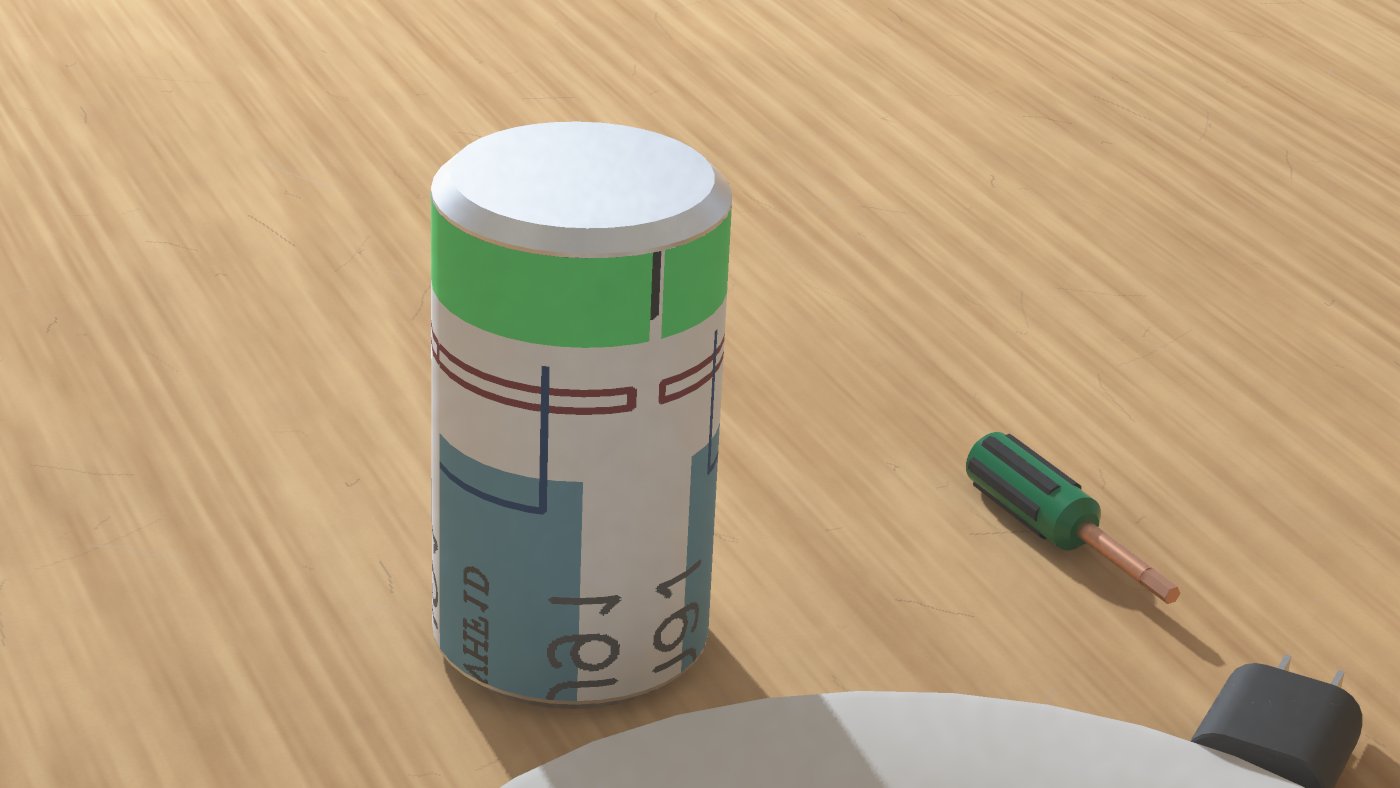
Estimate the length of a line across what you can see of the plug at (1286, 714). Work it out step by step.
Physical size ≈ 3.2 cm
Edge pixels: (1222, 688), (1356, 742)
Apparent size = √((1356 − 1222)² + (742 − 688)²) = 144 px
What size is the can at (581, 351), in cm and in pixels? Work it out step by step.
Physical size ≈ 13.3 cm
Edge pixels: (581, 122), (581, 707)
Apparent size = 707 − 122 = 585 px
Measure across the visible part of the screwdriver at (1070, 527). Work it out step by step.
Physical size ≈ 1.5 cm
Edge pixels: (1057, 545), (1092, 498)
Apparent size = √((1092 − 1057)² + (545 − 498)²) = 59 px
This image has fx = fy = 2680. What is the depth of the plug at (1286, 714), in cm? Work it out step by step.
Depth = focal length × physical size / apparent size = 2680 × 3.2 / 144 = 59.6 cm
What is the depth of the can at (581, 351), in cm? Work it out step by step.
Depth = focal length × physical size / apparent size = 2680 × 13.3 / 585 = 60.9 cm
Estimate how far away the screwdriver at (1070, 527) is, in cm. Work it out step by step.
Depth = focal length × physical size / apparent size = 2680 × 1.5 / 59 = 68.1 cm
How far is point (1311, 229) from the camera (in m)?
0.877
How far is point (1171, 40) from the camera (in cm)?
102.7
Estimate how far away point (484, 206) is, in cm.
56.9
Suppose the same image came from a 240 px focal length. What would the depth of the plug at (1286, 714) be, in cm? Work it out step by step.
Depth = focal length × physical size / apparent size = 240 × 3.2 / 144 = 5.3 cm
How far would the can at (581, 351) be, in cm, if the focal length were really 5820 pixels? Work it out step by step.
Depth = focal length × physical size / apparent size = 5820 × 13.3 / 585 = 132.3 cm
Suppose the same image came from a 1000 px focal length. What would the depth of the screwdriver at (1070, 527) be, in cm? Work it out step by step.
Depth = focal length × physical size / apparent size = 1000 × 1.5 / 59 = 25.4 cm
